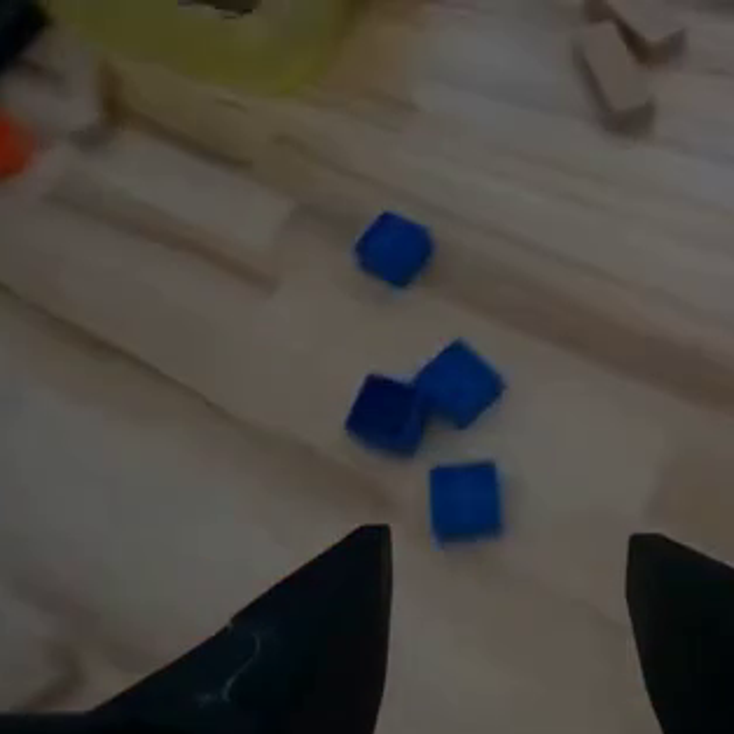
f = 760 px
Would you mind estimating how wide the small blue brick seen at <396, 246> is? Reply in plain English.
I'd estimate 3.7 centimeters.
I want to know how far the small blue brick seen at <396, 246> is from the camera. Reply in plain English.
Roughly 41.7 centimeters.
